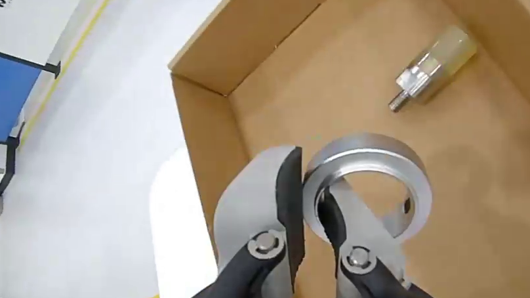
Looking through the camera, the small metal stud at pixel column 434, row 67 is about 7.3 inches away.
The small metal stud at pixel column 434, row 67 measures 0.9 inches across.
